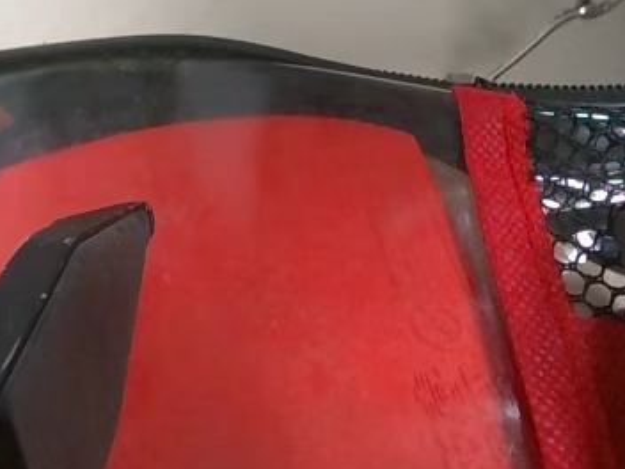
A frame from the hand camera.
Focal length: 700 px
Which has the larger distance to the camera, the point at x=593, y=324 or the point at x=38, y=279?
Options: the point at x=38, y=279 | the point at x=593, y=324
the point at x=593, y=324
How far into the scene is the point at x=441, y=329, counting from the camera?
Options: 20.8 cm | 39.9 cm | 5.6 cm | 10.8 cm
10.8 cm
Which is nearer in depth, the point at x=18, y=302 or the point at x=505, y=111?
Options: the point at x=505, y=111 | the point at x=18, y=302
the point at x=18, y=302
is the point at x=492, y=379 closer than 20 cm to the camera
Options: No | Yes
Yes
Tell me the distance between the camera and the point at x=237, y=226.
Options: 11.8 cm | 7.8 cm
11.8 cm
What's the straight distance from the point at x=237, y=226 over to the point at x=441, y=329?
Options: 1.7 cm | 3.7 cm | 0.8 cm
3.7 cm
